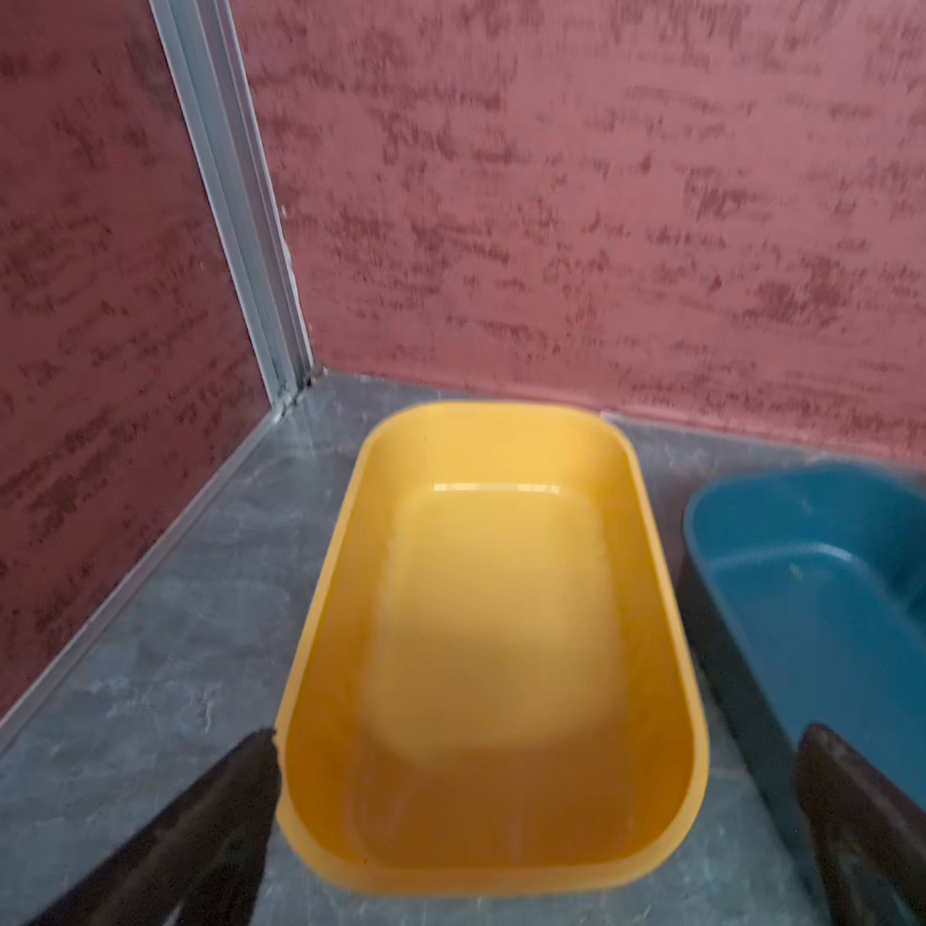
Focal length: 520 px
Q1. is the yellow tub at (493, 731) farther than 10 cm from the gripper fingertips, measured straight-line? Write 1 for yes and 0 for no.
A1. 1

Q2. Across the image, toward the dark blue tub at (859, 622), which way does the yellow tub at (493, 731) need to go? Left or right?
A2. right

